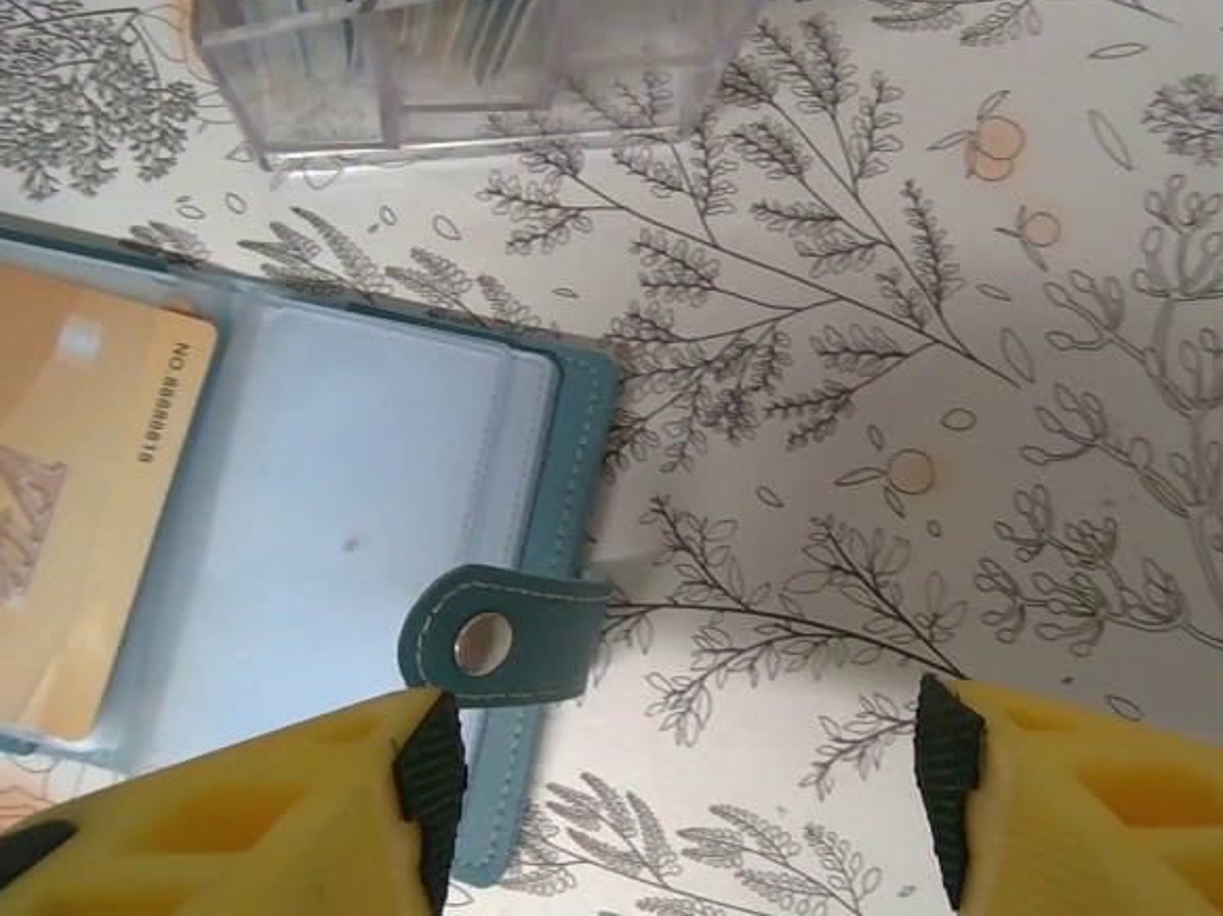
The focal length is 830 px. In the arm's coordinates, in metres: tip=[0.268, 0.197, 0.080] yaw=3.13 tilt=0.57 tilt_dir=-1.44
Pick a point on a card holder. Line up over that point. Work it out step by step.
Card holder: pixel (485, 510)
Spot straight below the gripper: (717, 636)
Error right in the image ≈ -0.043 m
Error up in the image ≈ 0.024 m
Image right, in the arm's axes = (cos(yaw), sin(yaw)) = (cos(3.13), sin(3.13)) = (-1.000, 0.012)
Image up, in the arm's axes = (-sin(yaw), cos(yaw)) = (-0.012, -1.000)
Move = error right * image right + error up * image up = -0.043 * (-1.000, 0.012) + 0.024 * (-0.012, -1.000) = (0.043, -0.025) m
Goal = tip + move = (0.268, 0.197) + (0.043, -0.025) = (0.311, 0.172) m
Distance to move = sqrt(0.043^2 + (-0.025)^2) = 0.050 m
Lined up before moving (within 0.02 m)? 0.050 >= 0.02, so no
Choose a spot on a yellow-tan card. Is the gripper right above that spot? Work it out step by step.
Yellow-tan card: pixel (99, 369)
Spot straight below the gripper: (717, 636)
Error right in the image ≈ -0.123 m
Error up in the image ≈ 0.054 m
Image right, in the arm's axes = (cos(yaw), sin(yaw)) = (cos(3.13), sin(3.13)) = (-1.000, 0.012)
Image up, in the arm's axes = (-sin(yaw), cos(yaw)) = (-0.012, -1.000)
Move = error right * image right + error up * image up = -0.123 * (-1.000, 0.012) + 0.054 * (-0.012, -1.000) = (0.122, -0.055) m
Goal = tip + move = (0.268, 0.197) + (0.122, -0.055) = (0.390, 0.142) m
Distance to move = sqrt(0.122^2 + (-0.055)^2) = 0.134 m
Lined up (within 0.02 m)? 0.134 >= 0.02, so no
